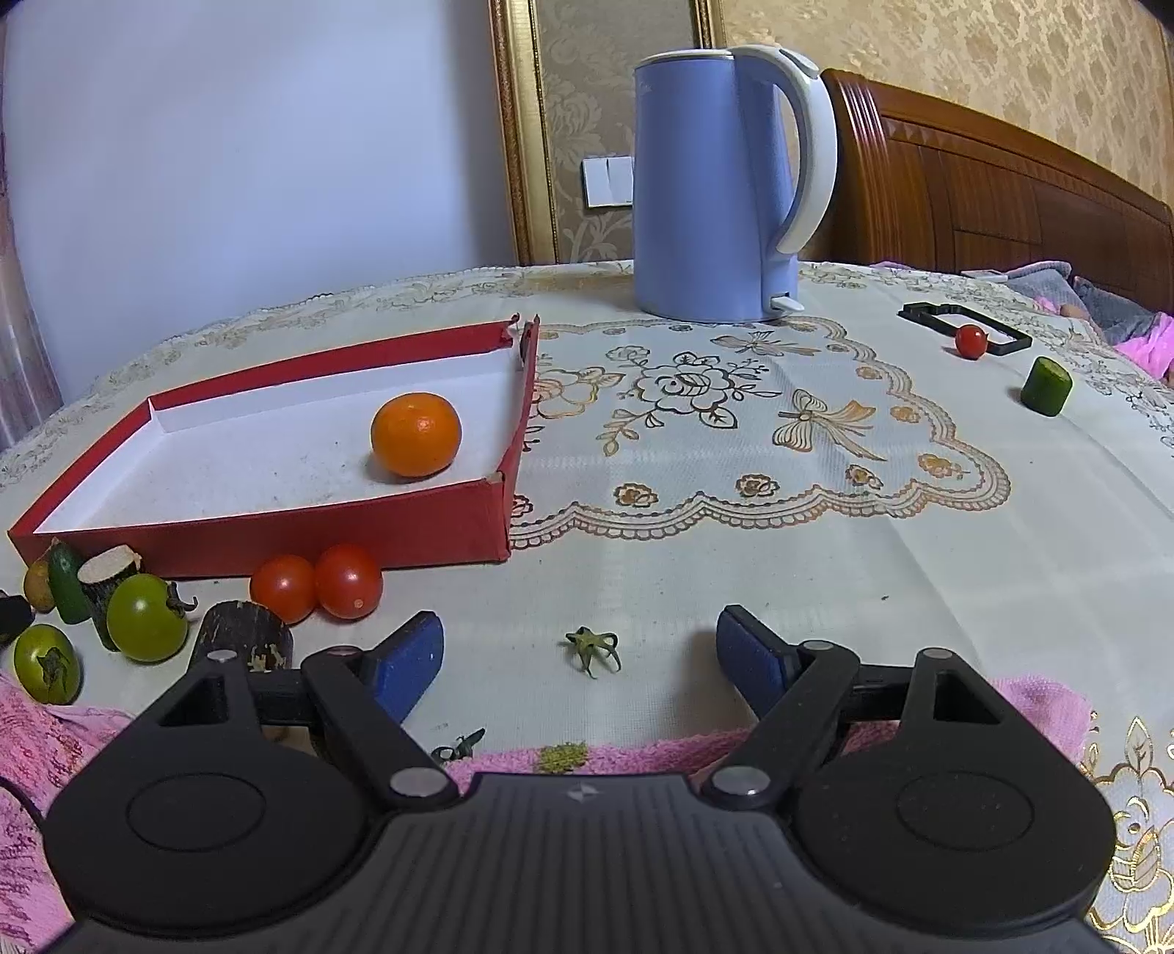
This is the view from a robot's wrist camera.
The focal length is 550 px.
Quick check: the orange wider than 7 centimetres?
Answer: Nope
